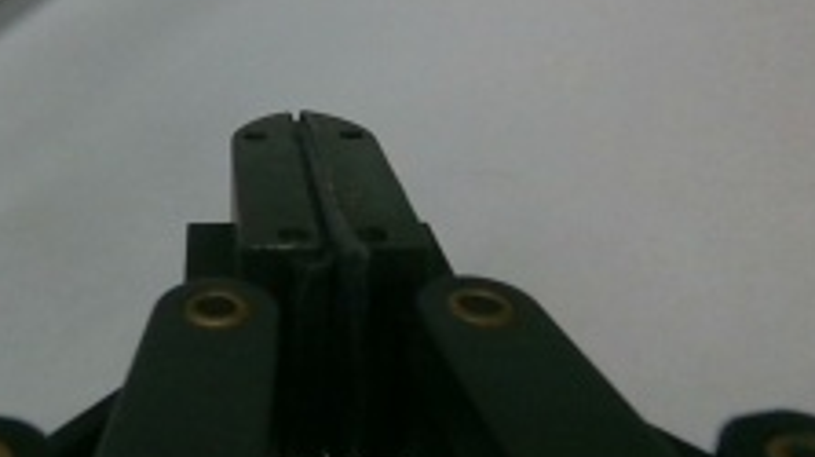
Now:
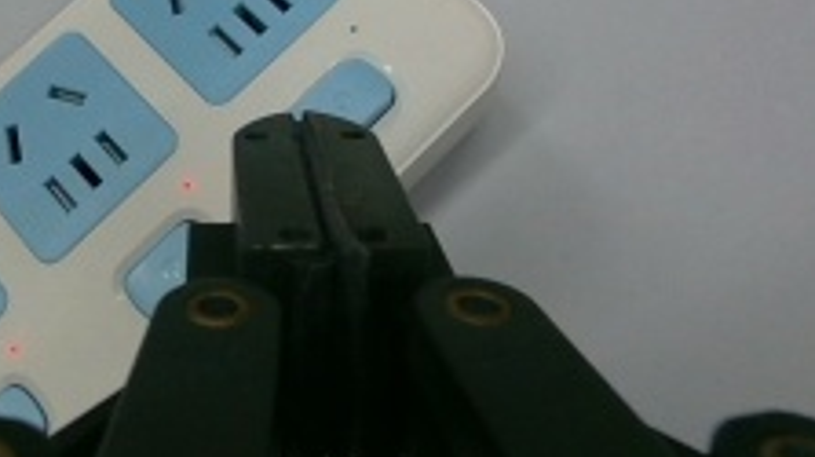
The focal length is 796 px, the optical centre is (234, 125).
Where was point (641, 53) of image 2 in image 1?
out of view
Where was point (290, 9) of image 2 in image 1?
out of view
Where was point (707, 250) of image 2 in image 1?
out of view
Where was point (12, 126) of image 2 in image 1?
out of view
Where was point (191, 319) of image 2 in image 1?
on the gripper
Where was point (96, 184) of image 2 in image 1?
out of view
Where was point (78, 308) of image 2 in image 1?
out of view
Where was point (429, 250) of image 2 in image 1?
on the gripper
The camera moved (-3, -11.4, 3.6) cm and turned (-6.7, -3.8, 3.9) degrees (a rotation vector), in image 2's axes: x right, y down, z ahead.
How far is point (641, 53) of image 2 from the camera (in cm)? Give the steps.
In image 1: out of view, so can't triangulate
Depth ≈ 16.9 cm
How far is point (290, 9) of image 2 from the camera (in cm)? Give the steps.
In image 1: out of view, so can't triangulate
Depth ≈ 15.2 cm
